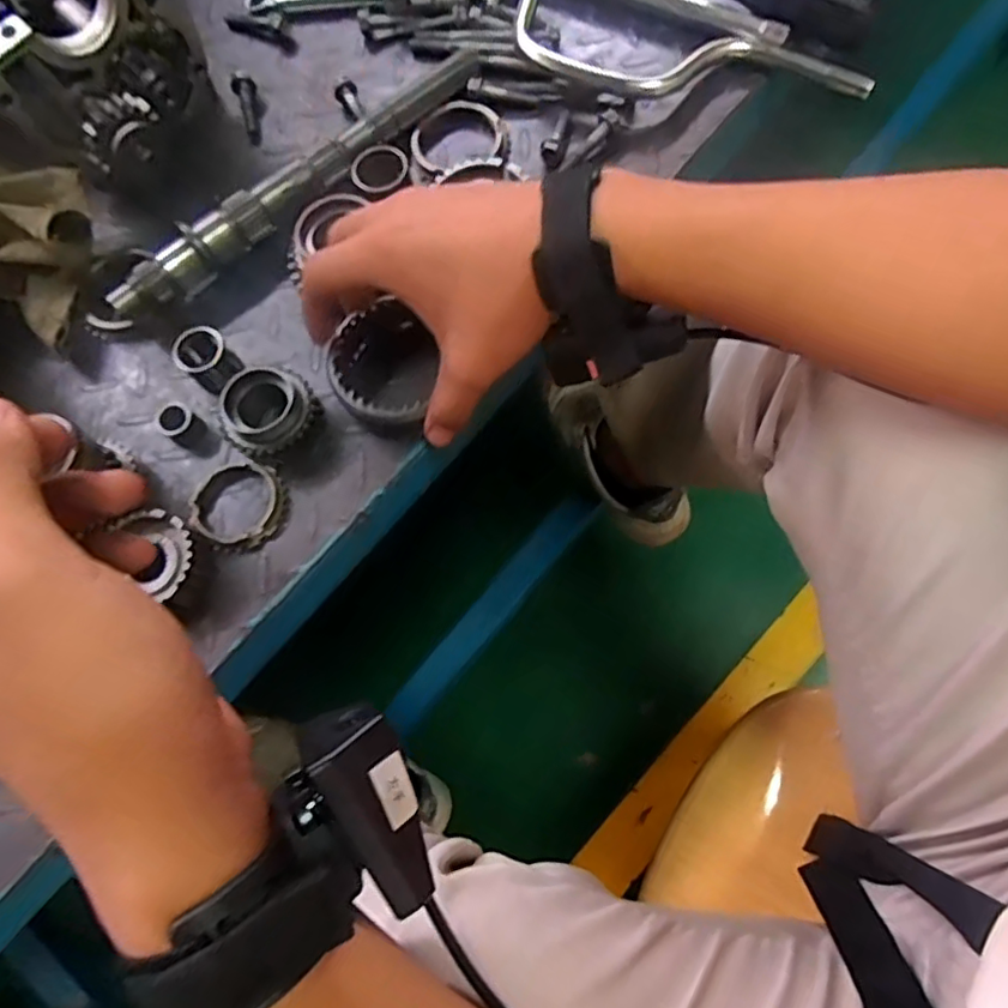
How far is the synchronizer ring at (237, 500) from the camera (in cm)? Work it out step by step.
Opposite edges: (188, 506), (288, 506)
Real size ≈ 5.7 cm
Size in the image = 288 - 188 = 100 px
Focal length ≈ 680 px
Distance = focal length × real size / size in the image = 680 × 5.7 / 100 = 38.8 cm
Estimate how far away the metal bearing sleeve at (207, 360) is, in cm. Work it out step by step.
Opposite edges: (181, 332), (229, 380)
Real size ≈ 4.1 cm
Size in the image = √((229 - 181)² + (380 - 332)²) = 68 px
Distance = focal length × real size / size in the image = 680 × 4.1 / 68 = 41.0 cm
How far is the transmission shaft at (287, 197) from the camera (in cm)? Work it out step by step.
Opposite edges: (117, 317), (473, 51)
Real size ≈ 28.7 cm
Size in the image = √((473 - 117)² + (317 - 51)²) = 444 px
Distance = focal length × real size / size in the image = 680 × 28.7 / 444 = 44.0 cm
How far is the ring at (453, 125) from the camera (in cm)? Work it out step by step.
Opposite edges: (410, 150), (506, 125)
Real size ≈ 6.7 cm
Size in the image = √((506 - 410)² + (150 - 125)²) = 99 px
Distance = focal length × real size / size in the image = 680 × 6.7 / 99 = 46.0 cm
